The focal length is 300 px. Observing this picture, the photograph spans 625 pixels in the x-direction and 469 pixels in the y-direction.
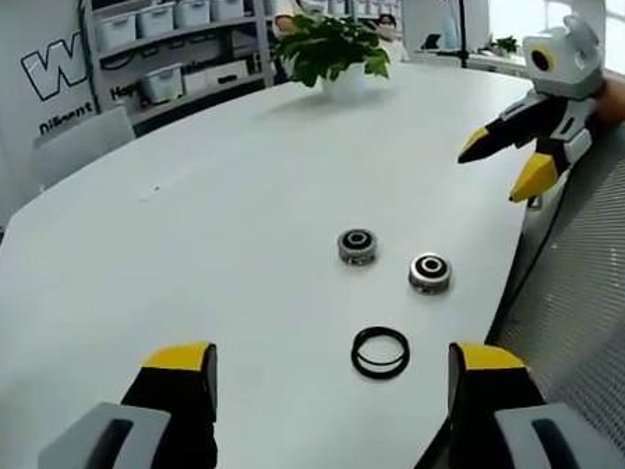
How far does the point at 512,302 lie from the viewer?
0.252m

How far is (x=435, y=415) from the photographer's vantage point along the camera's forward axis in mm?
172

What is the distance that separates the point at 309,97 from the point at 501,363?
1071 mm

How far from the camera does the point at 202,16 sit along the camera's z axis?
68.06 inches

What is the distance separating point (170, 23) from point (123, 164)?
65.33 inches

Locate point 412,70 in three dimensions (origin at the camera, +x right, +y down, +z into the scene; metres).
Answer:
(0.542, -0.914, 1.398)

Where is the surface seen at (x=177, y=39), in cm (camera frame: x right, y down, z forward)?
(-129.6, -172.4, 206.9)

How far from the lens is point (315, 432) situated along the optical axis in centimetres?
18.0

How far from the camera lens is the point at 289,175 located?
1.623ft

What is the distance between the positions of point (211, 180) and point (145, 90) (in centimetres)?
217.4

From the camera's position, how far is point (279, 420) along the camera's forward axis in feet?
0.622

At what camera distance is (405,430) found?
16.9 centimetres

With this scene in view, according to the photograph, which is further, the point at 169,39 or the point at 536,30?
the point at 536,30

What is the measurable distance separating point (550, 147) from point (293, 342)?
27.3 cm

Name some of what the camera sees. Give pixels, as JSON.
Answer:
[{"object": "ring", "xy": [381, 352]}]

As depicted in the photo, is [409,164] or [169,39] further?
[169,39]

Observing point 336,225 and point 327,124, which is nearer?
point 336,225

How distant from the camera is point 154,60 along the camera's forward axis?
2068 millimetres
